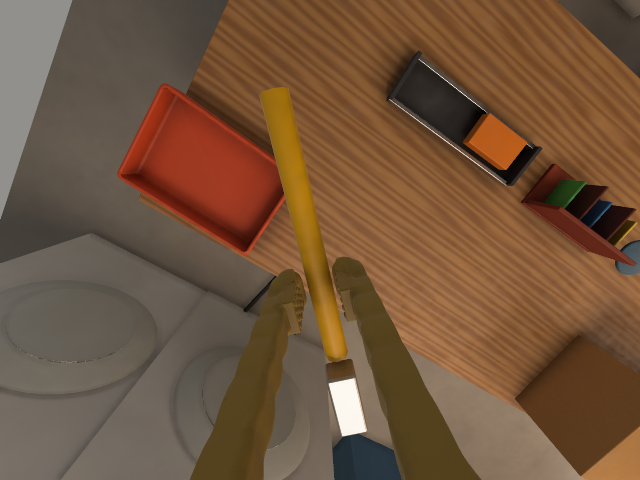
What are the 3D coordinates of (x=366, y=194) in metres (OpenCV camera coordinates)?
(0.092, -0.090, 0.545)

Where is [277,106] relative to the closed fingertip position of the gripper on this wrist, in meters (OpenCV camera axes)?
(-0.021, -0.095, -0.030)

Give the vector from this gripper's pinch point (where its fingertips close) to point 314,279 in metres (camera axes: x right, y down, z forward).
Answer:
(-0.003, -0.003, -0.001)

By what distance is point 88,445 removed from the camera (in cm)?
66.1

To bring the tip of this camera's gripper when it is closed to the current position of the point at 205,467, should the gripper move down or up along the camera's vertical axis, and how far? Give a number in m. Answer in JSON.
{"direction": "down", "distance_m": 0.025}

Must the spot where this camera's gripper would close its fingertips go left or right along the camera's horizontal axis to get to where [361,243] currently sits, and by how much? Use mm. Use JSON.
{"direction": "right", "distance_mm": 86}

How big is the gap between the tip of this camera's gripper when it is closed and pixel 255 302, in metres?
1.349

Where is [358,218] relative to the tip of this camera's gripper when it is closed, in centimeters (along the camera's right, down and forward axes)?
(7.8, -7.0, 38.6)

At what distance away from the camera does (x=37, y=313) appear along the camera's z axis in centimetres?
83.8

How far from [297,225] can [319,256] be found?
0.023 meters

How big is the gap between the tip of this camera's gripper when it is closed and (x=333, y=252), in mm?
406

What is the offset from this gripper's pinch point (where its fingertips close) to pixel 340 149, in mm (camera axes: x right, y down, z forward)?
(39, -197, 348)

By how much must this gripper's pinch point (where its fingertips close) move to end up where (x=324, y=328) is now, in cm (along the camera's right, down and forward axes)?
(0.3, 3.1, 1.0)

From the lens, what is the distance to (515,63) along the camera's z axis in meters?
0.488

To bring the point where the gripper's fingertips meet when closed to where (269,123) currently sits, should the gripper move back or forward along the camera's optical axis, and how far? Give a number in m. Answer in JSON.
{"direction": "back", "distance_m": 0.025}

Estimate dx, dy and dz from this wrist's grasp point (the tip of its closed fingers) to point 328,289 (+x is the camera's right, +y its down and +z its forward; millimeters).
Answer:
(6, 4, 3)

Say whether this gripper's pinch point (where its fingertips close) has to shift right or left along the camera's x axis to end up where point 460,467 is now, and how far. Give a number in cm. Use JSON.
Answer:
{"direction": "right", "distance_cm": 2.6}

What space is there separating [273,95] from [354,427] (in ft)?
0.703

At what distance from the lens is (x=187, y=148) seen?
504mm
